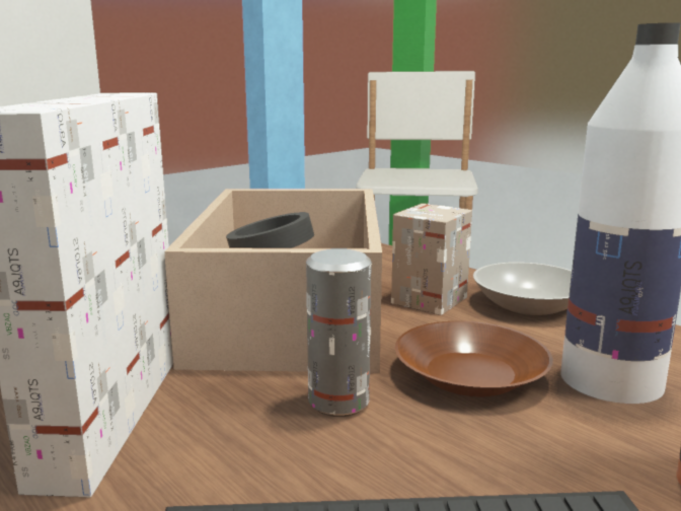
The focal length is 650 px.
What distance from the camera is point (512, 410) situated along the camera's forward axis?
0.557 metres

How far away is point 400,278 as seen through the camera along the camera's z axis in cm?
77.9

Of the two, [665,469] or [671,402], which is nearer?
[665,469]

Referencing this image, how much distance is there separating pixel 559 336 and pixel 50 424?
515mm

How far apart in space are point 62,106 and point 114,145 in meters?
0.071

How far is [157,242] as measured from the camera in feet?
1.907

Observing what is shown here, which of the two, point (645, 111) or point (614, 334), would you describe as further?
point (614, 334)

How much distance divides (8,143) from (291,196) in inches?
20.24

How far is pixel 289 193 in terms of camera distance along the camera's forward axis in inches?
34.08

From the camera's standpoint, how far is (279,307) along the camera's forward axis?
60.3cm

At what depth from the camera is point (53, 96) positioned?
8.582 feet

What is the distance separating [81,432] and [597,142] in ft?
1.476

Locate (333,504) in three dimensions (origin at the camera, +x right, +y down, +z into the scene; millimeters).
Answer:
(-4, 158, 411)

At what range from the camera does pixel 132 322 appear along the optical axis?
0.517 meters

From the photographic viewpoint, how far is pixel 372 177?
99.13 inches

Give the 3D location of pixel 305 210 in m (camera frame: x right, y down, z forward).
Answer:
(-0.048, -0.061, 0.872)

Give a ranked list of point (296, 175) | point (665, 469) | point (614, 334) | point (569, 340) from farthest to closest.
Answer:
point (296, 175) → point (569, 340) → point (614, 334) → point (665, 469)
